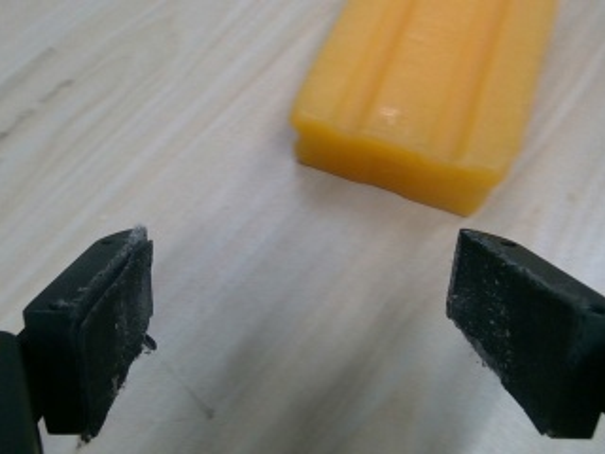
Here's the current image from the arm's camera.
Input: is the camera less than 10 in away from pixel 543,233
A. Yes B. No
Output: A
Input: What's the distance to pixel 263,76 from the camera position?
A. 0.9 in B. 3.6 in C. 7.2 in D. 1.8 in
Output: C
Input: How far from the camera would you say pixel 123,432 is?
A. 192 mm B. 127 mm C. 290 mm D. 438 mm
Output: B
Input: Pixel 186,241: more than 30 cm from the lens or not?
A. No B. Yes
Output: A
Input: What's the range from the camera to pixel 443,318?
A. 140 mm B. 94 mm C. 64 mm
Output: A
